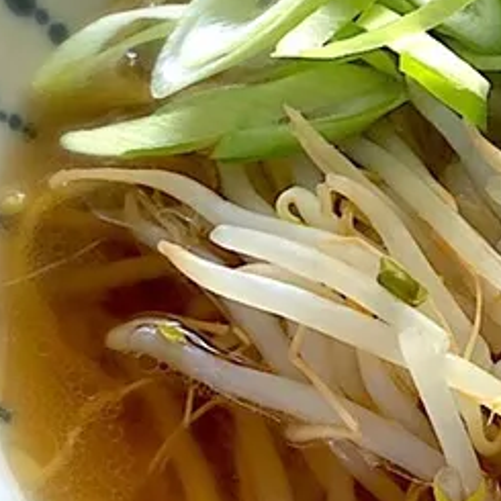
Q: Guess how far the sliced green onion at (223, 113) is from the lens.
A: The sliced green onion at (223, 113) sits about 35.6 centimeters away.
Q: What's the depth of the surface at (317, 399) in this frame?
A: Roughly 35.3 centimeters from the viewpoint.
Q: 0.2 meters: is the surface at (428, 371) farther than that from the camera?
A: yep
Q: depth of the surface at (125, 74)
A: It's 37.0 centimeters away.
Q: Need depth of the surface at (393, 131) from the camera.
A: Around 36.2 centimeters.
